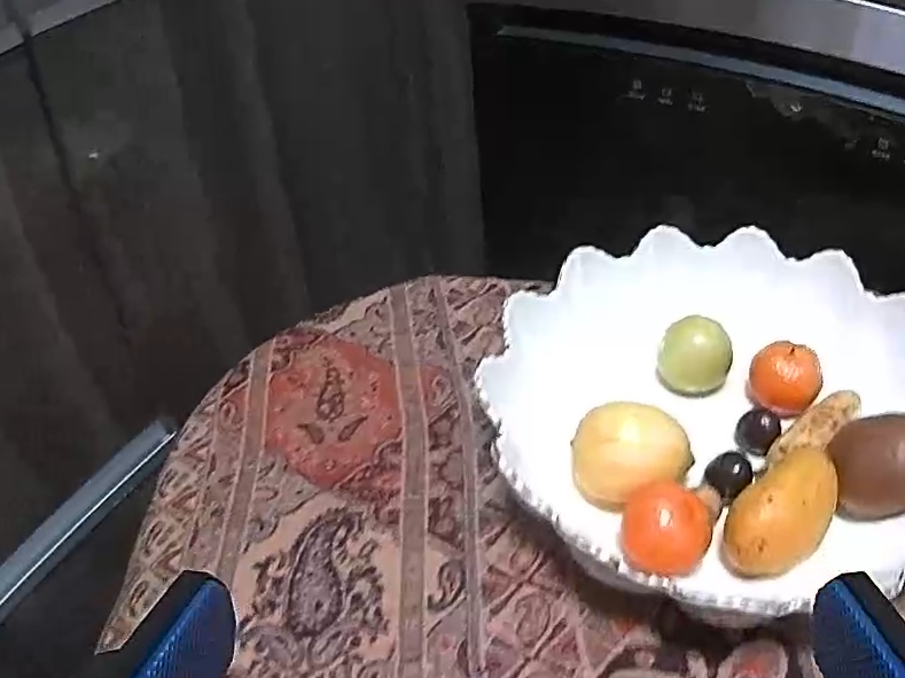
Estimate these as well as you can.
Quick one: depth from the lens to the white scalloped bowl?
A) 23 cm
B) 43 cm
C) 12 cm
B) 43 cm
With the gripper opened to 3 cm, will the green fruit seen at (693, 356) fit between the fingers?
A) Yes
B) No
B) No
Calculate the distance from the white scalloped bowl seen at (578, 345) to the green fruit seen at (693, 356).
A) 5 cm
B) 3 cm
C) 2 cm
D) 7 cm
D) 7 cm
